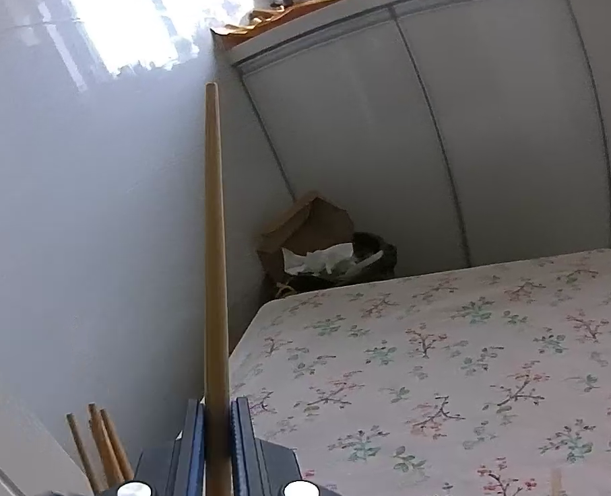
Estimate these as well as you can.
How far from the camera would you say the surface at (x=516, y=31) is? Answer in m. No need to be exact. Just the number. 0.71
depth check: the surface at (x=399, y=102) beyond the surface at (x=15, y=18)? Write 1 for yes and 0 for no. 1
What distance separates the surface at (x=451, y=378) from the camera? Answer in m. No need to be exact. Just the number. 0.39
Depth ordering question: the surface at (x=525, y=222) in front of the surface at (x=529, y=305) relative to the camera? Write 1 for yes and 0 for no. 0
